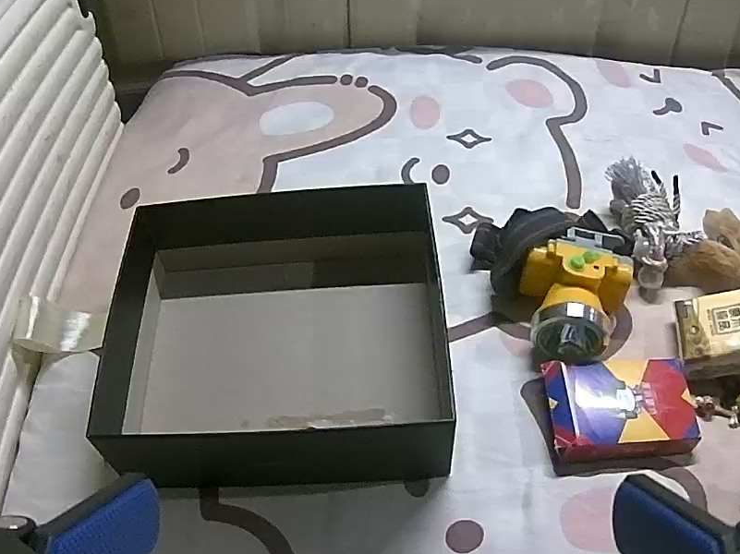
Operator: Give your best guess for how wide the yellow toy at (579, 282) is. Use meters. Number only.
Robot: 0.068
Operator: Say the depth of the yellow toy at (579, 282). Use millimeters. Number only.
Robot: 420
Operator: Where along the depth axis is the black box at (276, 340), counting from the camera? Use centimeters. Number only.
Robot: 43.9
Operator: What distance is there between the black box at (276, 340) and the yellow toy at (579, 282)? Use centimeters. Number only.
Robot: 19.6
